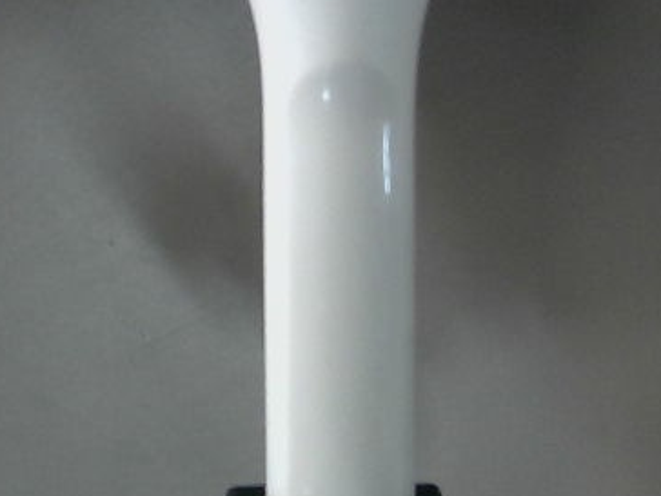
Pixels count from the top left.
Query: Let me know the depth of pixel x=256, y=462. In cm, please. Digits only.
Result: 21.3
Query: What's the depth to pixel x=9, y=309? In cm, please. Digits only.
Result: 19.7
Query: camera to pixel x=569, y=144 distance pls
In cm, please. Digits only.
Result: 18.7
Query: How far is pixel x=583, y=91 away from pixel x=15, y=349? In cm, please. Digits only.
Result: 14.4
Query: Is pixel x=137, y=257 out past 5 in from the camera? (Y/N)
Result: Y
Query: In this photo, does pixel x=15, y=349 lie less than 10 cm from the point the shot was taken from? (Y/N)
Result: N
